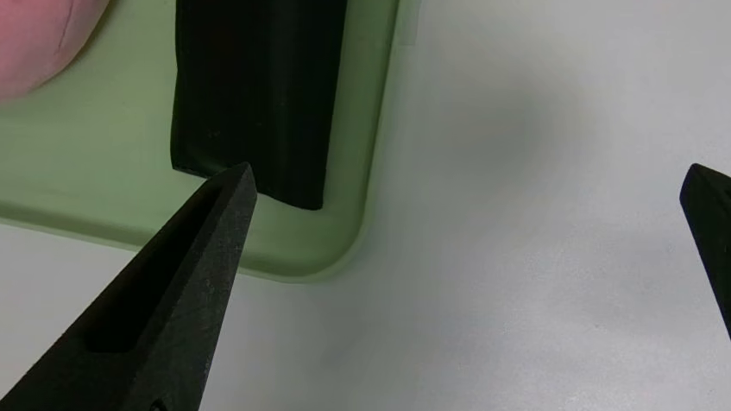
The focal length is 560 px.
[request] Distance of the spot at pixel column 473, row 324 relative to the spot at pixel column 318, row 380, in inches? Just the number.
[reply] 3.0
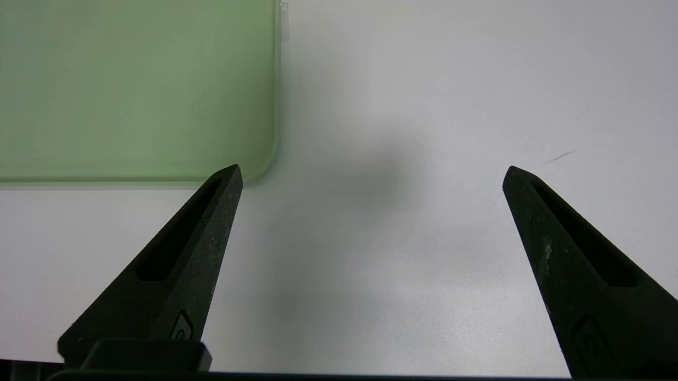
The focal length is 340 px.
[request] Distance of the spot at pixel column 370, row 168 relative to the spot at pixel column 235, row 90, in inches? Just the number.
[reply] 4.7
